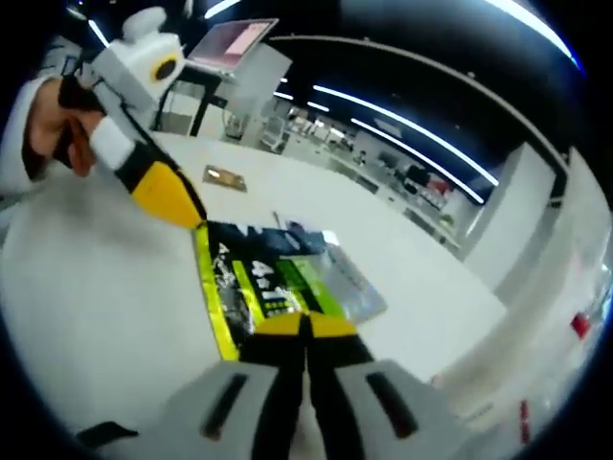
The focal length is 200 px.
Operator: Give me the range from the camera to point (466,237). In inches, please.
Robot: Looks like 88.0 in.
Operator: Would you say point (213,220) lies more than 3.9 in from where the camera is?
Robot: yes
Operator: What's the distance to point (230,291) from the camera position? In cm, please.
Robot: Around 12.5 cm.
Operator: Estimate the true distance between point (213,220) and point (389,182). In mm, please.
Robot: I'd say 5210 mm.
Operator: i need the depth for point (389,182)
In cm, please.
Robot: It's about 474.9 cm away.
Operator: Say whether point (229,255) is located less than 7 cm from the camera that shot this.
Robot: no
